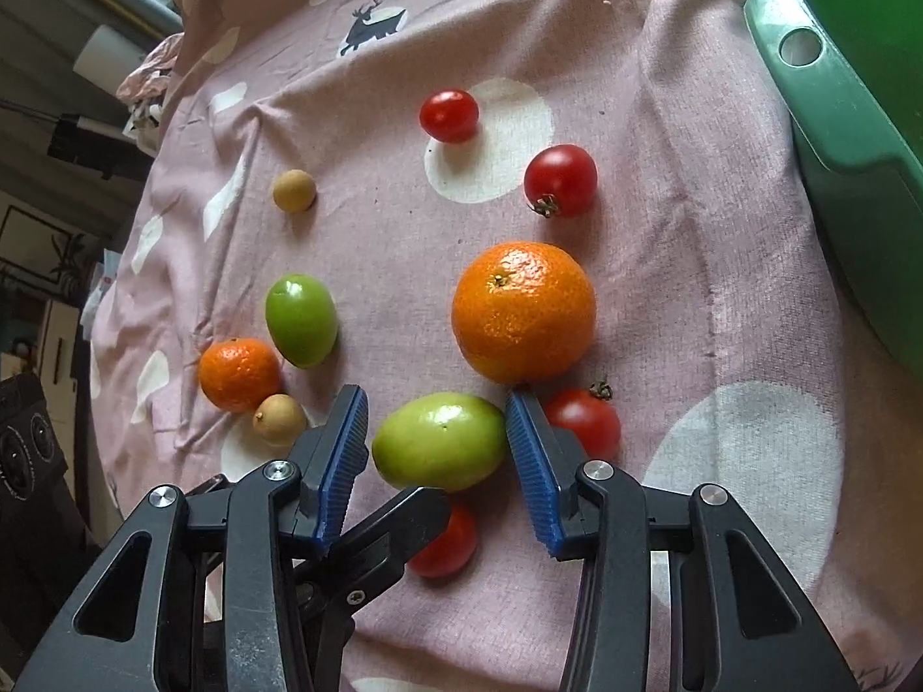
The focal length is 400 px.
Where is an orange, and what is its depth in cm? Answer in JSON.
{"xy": [523, 301], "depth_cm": 10.9}
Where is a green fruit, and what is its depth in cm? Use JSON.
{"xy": [298, 304], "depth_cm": 17.2}
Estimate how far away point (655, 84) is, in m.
0.120
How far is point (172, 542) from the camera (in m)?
0.052
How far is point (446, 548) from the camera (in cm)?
11.0
